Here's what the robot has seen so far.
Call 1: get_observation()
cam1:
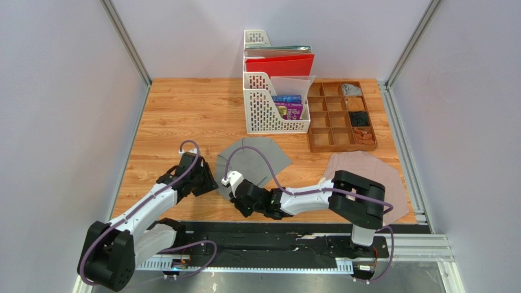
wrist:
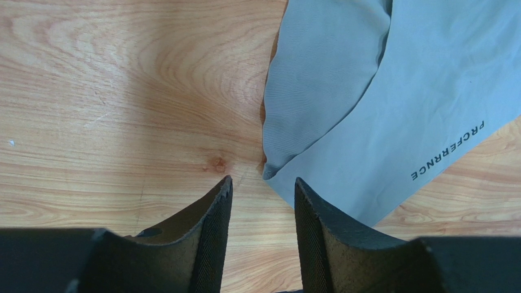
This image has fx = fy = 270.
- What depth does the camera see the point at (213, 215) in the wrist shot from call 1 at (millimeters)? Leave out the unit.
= 92
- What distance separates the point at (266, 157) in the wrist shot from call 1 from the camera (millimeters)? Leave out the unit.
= 166
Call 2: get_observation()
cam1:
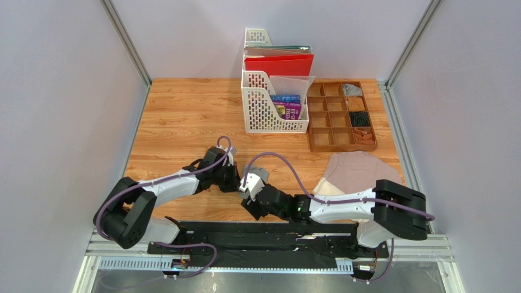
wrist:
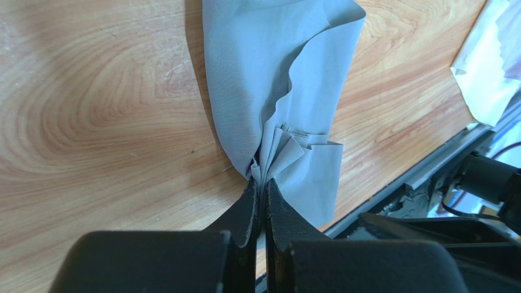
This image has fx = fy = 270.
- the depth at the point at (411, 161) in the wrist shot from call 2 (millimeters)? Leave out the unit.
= 313
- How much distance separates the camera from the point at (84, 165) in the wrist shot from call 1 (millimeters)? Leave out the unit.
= 131
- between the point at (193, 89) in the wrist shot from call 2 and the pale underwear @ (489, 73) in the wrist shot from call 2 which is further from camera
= pale underwear @ (489, 73) in the wrist shot from call 2
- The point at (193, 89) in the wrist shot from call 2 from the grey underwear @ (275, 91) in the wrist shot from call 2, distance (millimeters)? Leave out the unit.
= 46
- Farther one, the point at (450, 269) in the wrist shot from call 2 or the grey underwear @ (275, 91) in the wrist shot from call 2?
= grey underwear @ (275, 91) in the wrist shot from call 2
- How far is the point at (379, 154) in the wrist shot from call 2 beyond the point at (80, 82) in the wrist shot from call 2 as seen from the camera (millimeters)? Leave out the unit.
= 162
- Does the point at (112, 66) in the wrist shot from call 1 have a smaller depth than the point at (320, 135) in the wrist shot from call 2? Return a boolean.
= True
